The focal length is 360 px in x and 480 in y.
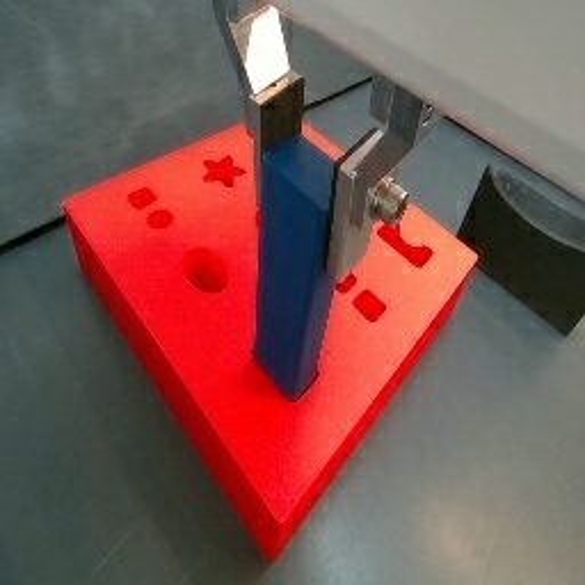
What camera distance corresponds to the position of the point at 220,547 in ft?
0.645

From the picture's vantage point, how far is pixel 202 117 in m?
0.399

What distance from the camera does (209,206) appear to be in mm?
277

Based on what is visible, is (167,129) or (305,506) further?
(167,129)

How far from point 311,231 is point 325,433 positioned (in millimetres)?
93

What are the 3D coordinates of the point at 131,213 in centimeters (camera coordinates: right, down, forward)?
(-11.3, -4.5, 26.2)

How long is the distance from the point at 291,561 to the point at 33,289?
24.3 cm

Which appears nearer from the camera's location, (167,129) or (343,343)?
(343,343)

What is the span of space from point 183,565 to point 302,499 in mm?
74

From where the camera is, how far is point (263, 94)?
127 mm

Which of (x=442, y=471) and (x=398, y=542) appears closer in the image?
(x=398, y=542)

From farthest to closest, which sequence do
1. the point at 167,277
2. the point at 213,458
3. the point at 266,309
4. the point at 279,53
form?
1. the point at 167,277
2. the point at 213,458
3. the point at 266,309
4. the point at 279,53

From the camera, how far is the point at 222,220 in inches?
10.63

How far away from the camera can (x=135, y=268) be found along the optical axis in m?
0.234

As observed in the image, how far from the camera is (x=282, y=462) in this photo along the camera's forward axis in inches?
6.94

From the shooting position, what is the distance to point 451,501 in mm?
227

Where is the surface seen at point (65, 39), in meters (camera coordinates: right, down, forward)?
(-0.196, -0.170, 0.315)

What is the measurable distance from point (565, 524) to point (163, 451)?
258 mm

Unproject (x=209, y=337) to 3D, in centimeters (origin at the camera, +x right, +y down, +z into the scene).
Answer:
(-4.5, 1.9, 21.1)

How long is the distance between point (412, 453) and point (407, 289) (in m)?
0.085

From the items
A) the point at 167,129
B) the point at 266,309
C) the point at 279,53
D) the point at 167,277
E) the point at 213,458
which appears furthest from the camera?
the point at 167,129

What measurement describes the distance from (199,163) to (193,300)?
0.396ft

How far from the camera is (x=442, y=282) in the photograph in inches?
10.45
